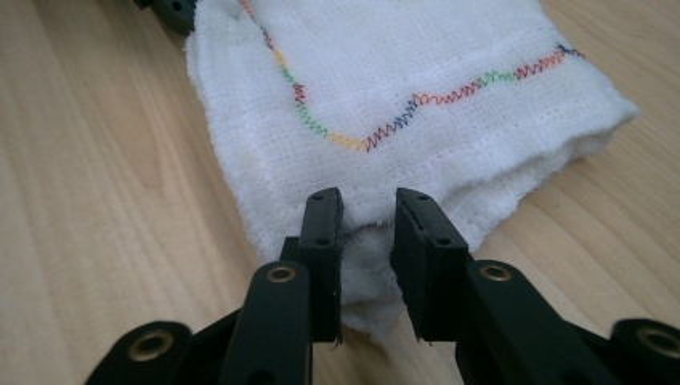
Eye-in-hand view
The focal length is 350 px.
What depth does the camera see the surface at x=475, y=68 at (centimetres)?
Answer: approx. 12.4 centimetres
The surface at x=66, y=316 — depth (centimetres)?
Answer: approx. 10.0 centimetres
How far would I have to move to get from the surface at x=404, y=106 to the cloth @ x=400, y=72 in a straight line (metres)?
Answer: approx. 0.017 metres
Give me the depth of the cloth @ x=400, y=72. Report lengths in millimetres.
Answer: approx. 124 millimetres
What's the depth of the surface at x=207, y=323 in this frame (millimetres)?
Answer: approx. 102 millimetres
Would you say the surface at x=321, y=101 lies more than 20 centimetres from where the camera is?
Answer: no
